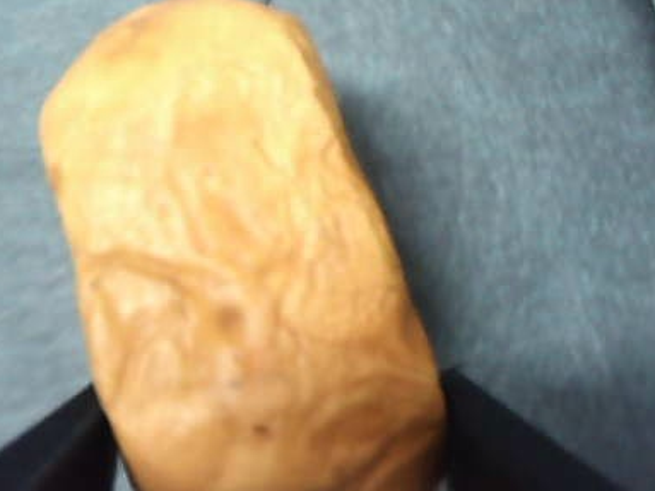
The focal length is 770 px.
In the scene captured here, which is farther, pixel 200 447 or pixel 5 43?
pixel 5 43

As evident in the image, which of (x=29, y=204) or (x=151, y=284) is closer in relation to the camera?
(x=151, y=284)

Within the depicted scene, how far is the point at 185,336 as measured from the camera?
0.098 meters

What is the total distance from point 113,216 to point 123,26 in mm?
31

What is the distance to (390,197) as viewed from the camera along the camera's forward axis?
6.29 inches

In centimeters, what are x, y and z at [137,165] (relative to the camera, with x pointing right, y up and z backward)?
(-2.6, 1.1, -10.2)

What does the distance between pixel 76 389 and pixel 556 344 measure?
0.095 meters

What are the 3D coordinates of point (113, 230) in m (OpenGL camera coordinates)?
(-0.029, 0.002, -0.101)

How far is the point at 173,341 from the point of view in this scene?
9.8 cm

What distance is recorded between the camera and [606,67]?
168mm

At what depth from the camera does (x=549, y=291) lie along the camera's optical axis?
0.160m

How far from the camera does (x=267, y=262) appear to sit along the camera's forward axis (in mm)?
100

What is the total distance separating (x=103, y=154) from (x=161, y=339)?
0.088 feet

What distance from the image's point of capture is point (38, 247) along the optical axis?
151mm

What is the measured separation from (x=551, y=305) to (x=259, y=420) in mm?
83

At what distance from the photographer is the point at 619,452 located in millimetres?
156
